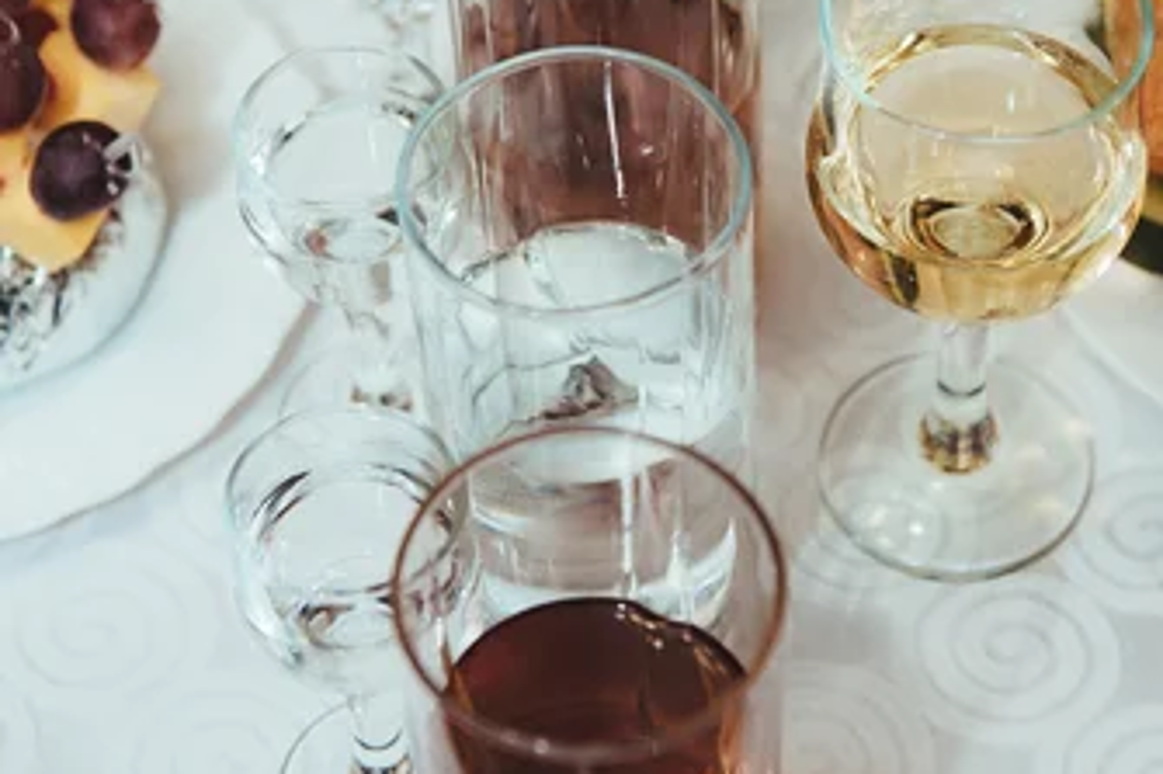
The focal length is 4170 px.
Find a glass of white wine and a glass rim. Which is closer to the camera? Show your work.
Glass of white wine: at (970, 213), depth: about 83.7 cm
Glass rim: at (571, 744), depth: about 73.0 cm
Compare the depths: 73.0 < 83.7
Closer: glass rim
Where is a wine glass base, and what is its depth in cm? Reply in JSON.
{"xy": [942, 498], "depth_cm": 89.2}
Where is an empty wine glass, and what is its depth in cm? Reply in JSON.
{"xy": [338, 629], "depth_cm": 79.8}
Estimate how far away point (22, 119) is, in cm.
89.3
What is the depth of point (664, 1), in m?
0.83
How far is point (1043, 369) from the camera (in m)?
0.92
